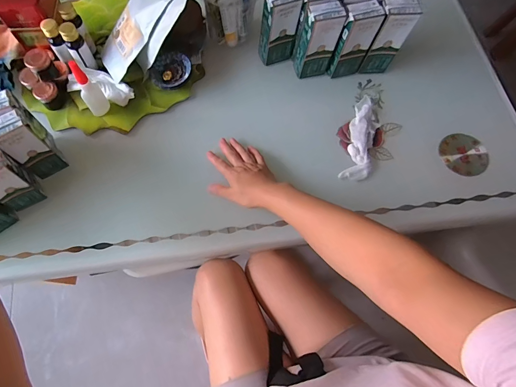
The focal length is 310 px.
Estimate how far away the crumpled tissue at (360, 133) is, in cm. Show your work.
Endpoints: (369, 96), (351, 180)
Physical span ≈ 16.0 cm
Apparent span = √((369 - 351)² + (180 - 96)²) = 86 px
Depth = focal length · physical span / apparent span = 310 · 16.0 / 86 = 57.7 cm
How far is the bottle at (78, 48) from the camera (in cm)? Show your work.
Endpoints: (63, 22), (89, 68)
Physical span ≈ 9.9 cm
Apparent span = √((89 - 63)² + (68 - 22)²) = 53 px
Depth = focal length · physical span / apparent span = 310 · 9.9 / 53 = 57.9 cm
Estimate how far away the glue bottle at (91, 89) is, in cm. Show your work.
Endpoints: (69, 61), (105, 114)
Physical span ≈ 11.6 cm
Apparent span = √((105 - 69)² + (114 - 61)²) = 64 px
Depth = focal length · physical span / apparent span = 310 · 11.6 / 64 = 56.2 cm
